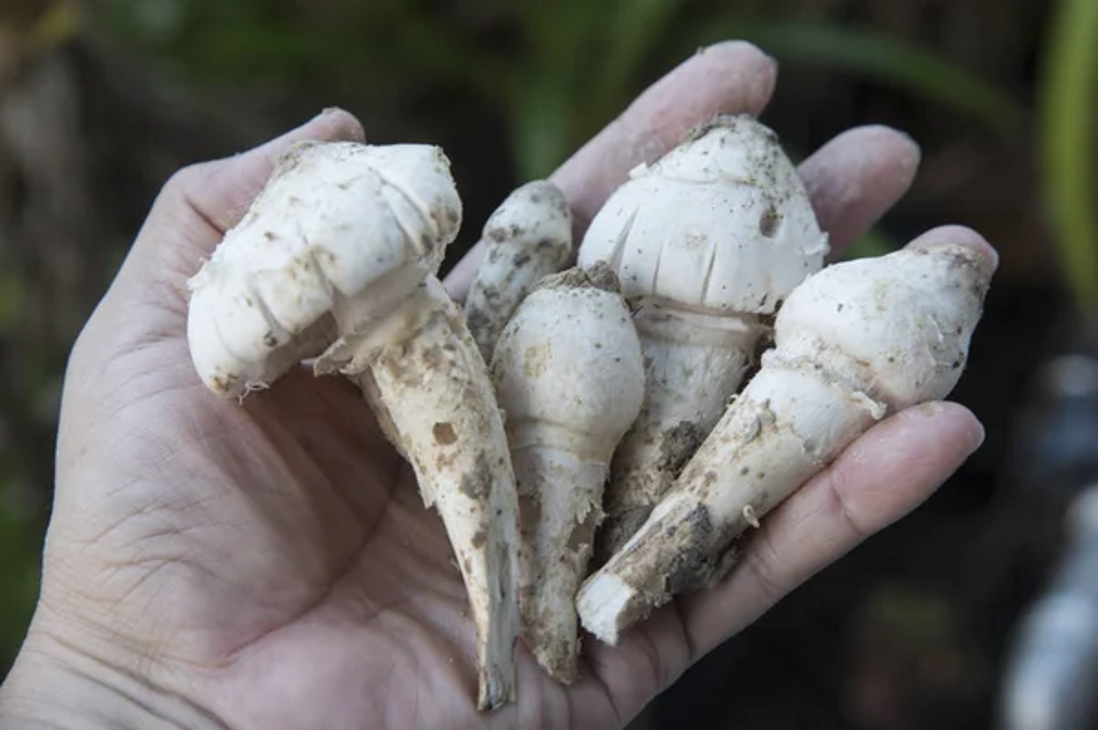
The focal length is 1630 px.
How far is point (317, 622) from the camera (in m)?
0.272
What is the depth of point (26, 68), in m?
0.389
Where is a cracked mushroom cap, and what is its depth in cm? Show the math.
Pixel: (319, 257)
Edge pixels: (194, 359), (440, 150)
Size in the image = sqrt((440 - 194)^2 + (359 - 150)^2) = 323 px
Real size: about 5.0 cm
Depth = focal length * real size / size in the image = 1630 * 5.0 / 323 = 25.2 cm
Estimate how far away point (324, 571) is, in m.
0.280
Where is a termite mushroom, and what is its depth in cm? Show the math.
Pixel: (376, 335)
Edge pixels: (282, 160), (513, 697)
Size in the image = sqrt((513 - 282)^2 + (697 - 160)^2) = 585 px
Real size: about 9.3 cm
Depth = focal length * real size / size in the image = 1630 * 9.3 / 585 = 25.9 cm
